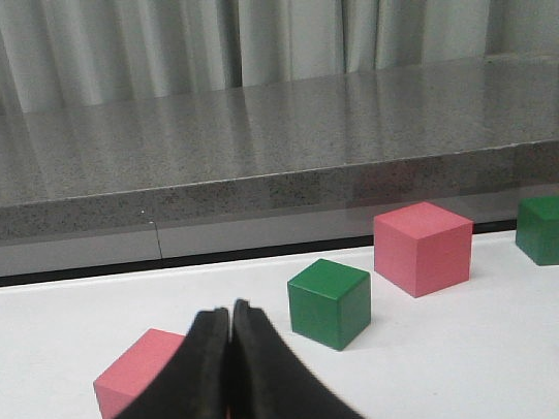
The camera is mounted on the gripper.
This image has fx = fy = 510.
Is 510 mm more than the distance from the fingertips to the green cube located at (328, 293)? Reply YES or NO. -> YES.
